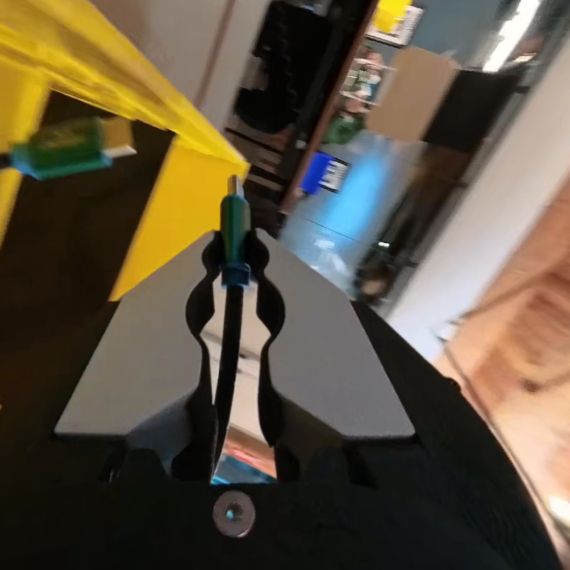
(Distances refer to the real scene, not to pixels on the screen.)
* **measured distance point (526, 292) to point (68, 272):** 4.5 m
* **point (526, 292) depth estimate:** 4.0 m
* **farther from camera (point (499, 95) vs point (401, 188)):** point (401, 188)
* **point (68, 272) camera depth:** 0.2 m
